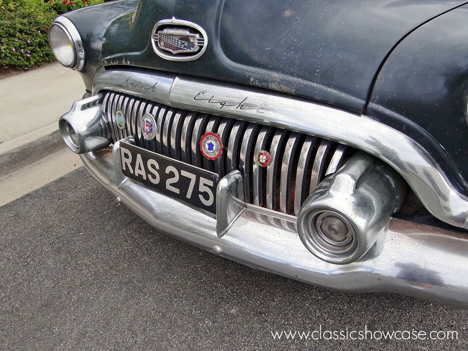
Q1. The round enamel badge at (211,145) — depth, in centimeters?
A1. 163.7 cm or so.

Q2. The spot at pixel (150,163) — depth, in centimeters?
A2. 173.9 cm or so.

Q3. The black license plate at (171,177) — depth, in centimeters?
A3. 170.1 cm or so.

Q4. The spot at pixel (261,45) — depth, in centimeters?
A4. 152.7 cm or so.

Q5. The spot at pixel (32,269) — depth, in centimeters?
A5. 200.9 cm or so.

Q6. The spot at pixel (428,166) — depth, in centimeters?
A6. 136.1 cm or so.

